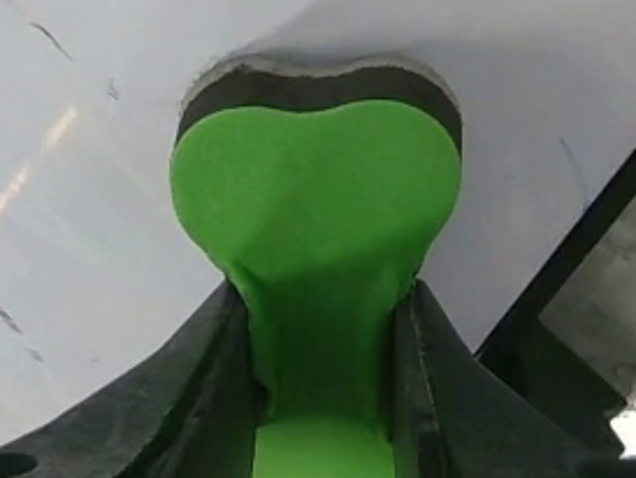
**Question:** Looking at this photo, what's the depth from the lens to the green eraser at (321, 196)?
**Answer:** 114mm

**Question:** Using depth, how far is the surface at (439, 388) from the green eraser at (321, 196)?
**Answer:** 29mm

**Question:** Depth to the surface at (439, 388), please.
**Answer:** 99mm

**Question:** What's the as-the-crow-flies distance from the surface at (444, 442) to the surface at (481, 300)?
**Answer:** 76mm

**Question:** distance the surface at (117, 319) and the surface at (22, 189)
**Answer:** 27mm

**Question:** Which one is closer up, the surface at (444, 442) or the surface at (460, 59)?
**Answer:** the surface at (444, 442)

